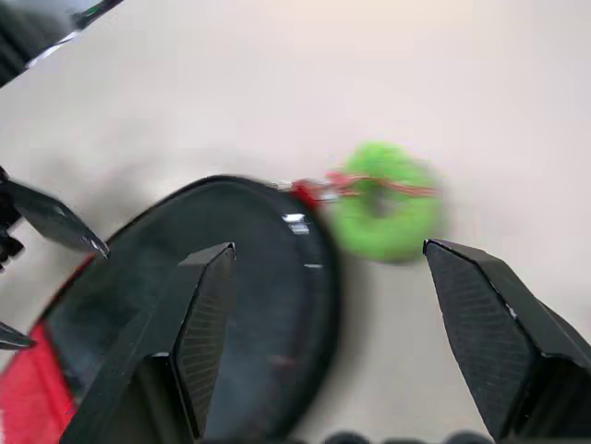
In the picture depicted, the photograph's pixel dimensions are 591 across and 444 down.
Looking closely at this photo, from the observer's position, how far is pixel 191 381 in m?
0.066

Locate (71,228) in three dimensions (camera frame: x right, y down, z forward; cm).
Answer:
(-10.9, 0.3, 17.9)

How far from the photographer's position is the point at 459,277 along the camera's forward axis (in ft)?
0.279

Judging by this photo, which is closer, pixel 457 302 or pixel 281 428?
pixel 457 302

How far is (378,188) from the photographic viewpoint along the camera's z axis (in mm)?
203

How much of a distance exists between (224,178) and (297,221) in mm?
75

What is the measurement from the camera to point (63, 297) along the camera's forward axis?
0.250m

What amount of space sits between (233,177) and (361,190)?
93 mm

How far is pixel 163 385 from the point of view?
0.061 meters

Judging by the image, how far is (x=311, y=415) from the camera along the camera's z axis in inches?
6.26

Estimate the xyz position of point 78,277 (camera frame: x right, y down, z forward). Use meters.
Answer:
(-0.149, 0.039, 0.255)

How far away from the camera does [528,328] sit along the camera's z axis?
6.3cm

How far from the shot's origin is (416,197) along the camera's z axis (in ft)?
0.621

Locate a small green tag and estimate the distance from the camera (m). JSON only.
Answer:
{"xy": [382, 210], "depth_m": 0.193}

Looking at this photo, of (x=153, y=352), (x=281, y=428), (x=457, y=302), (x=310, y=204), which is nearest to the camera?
(x=153, y=352)

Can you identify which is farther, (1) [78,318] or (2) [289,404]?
(1) [78,318]
